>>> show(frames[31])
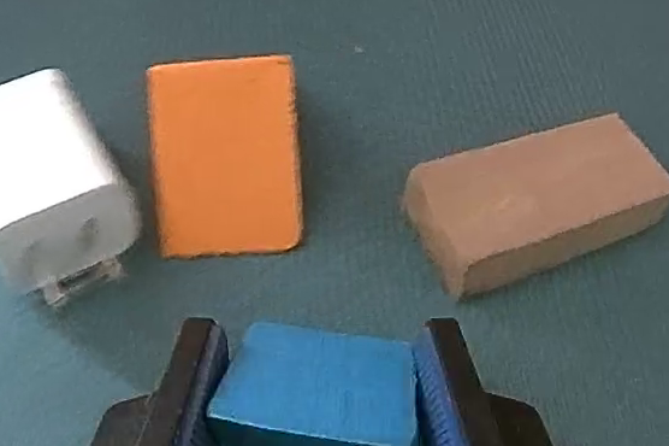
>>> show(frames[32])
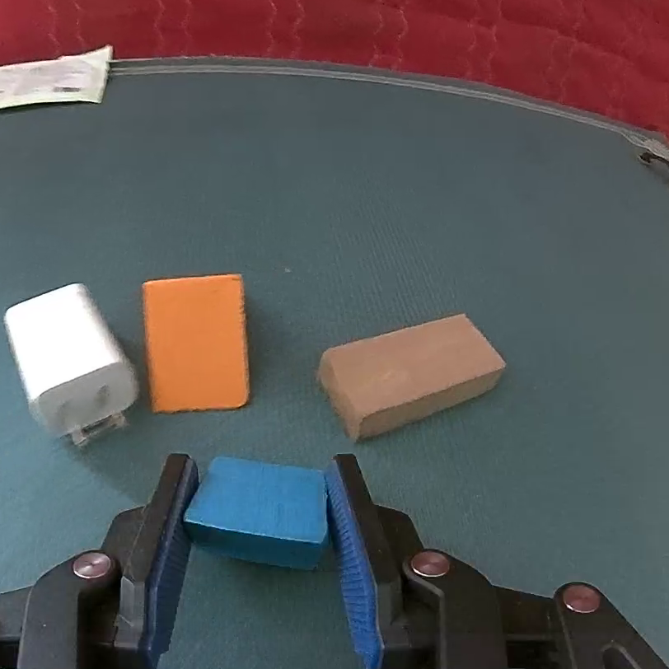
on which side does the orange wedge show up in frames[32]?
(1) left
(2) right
(1)
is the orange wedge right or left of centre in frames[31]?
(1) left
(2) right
(1)
